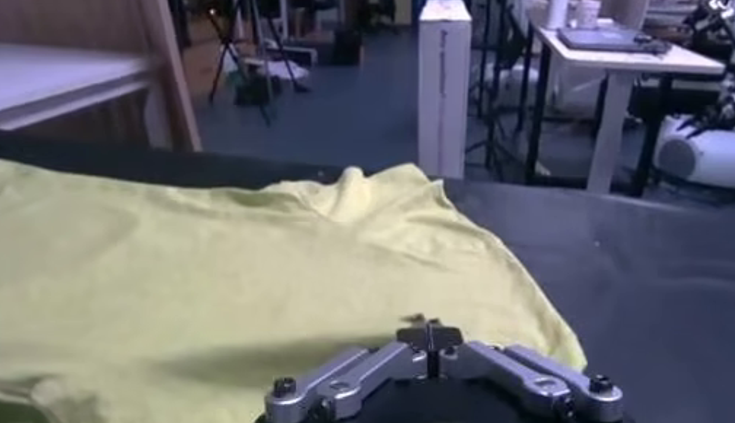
What depth would a depth sensor at the camera report for point 263,258? Give it in metres. Reply in plain English.
About 0.394 meters.
Which object lies further away from the lens, point 696,413 or point 722,29? Reply in plain English.
I think point 722,29.
Compared to point 183,118, how much farther from the lens is point 274,73? Give it in metres. Reply in plain English.
Close to 3.051 meters.
